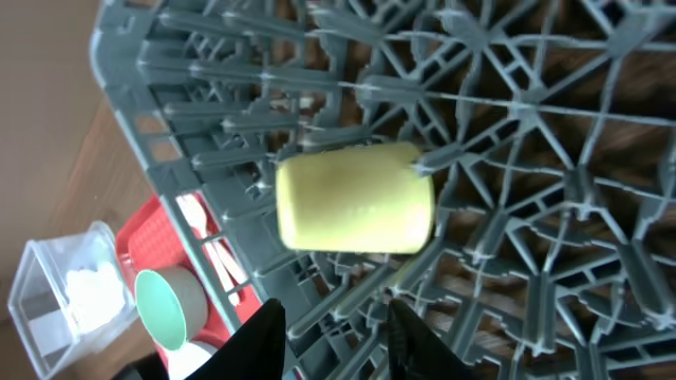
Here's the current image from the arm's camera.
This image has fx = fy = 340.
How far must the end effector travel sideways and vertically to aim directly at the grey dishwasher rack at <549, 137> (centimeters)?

13.1 centimetres right and 1.3 centimetres up, then it's aligned.

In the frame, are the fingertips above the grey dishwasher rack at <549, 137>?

Nope.

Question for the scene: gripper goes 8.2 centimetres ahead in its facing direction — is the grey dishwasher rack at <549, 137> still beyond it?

yep

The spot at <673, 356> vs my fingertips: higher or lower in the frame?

In the frame, the spot at <673, 356> appears lower than the fingertips.

